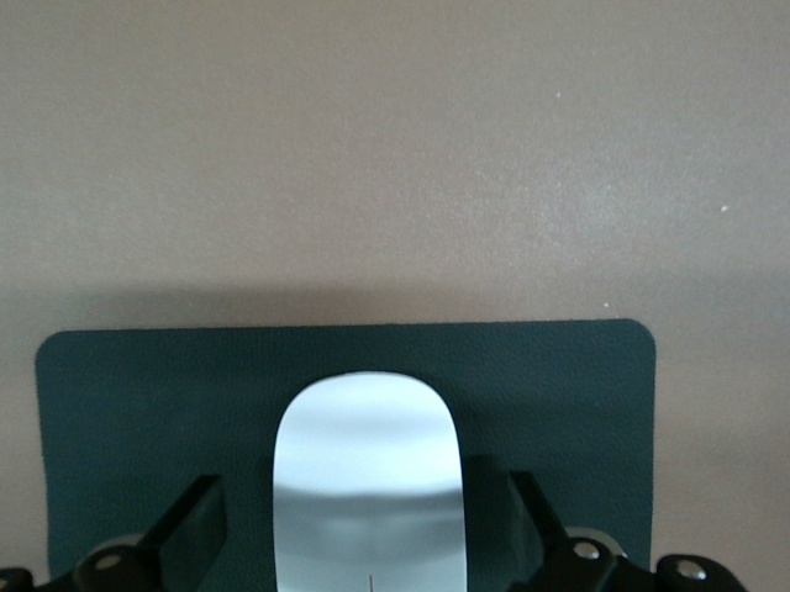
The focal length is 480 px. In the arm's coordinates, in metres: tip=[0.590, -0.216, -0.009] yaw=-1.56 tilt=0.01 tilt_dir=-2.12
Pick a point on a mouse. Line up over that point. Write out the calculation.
Mouse: at (370, 481)
Where the gripper would land: (368, 482)
Gap right in the image ~ 0.001 m
Gap up in the image ~ 0.008 m
Image right, in the arm's axes = (cos(yaw), sin(yaw)) = (cos(-1.56), sin(-1.56)) = (0.011, -1.000)
Image up, in the arm's axes = (-sin(yaw), cos(yaw)) = (1.000, 0.011)
Move = gap right * image right + gap up * image up = 0.001 * (0.011, -1.000) + 0.008 * (1.000, 0.011) = (0.008, -0.001) m
Goal = tip + move = (0.590, -0.216) + (0.008, -0.001) = (0.598, -0.217) m
Distance to move = sqrt(0.008**2 + (-0.001)**2) = 0.008 m
Lined up before moving (within 0.02 m)? 0.008 < 0.02, so yes
